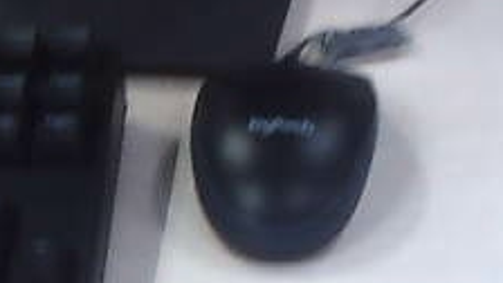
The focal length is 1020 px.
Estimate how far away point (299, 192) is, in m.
0.315
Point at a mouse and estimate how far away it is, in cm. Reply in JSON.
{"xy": [281, 133], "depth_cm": 32.4}
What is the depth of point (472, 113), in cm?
38.9
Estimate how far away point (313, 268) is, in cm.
32.4
